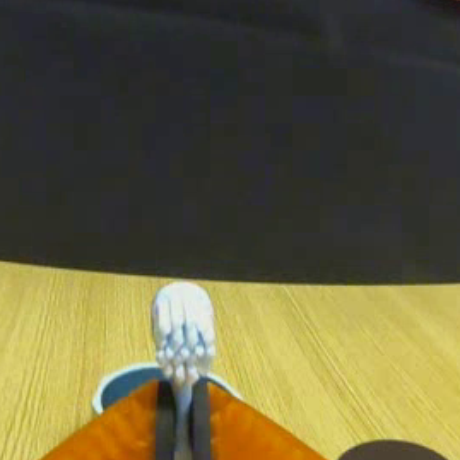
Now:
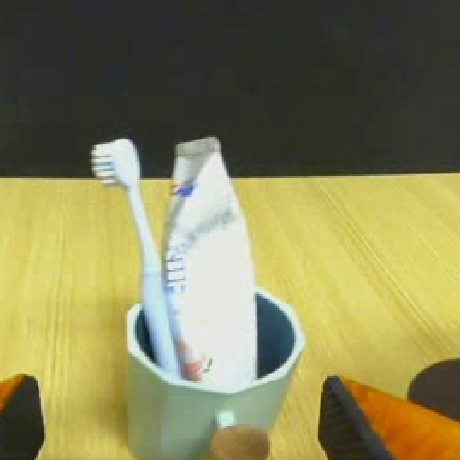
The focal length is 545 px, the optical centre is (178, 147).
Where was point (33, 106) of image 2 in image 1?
[31, 200]
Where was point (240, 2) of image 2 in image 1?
[220, 121]
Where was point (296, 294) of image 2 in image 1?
[246, 379]
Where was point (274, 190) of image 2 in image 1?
[242, 293]
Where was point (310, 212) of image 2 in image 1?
[272, 312]
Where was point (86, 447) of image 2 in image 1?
out of view
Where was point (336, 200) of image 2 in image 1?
[296, 302]
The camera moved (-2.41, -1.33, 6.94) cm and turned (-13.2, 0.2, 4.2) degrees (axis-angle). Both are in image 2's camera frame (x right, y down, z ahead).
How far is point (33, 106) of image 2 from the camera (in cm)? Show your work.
In image 1: (31, 200)
Lens distortion: too large to triangulate
Depth: about 55.8 cm
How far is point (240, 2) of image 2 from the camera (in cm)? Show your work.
In image 1: (220, 121)
Lens distortion: too large to triangulate
Depth: about 53.4 cm
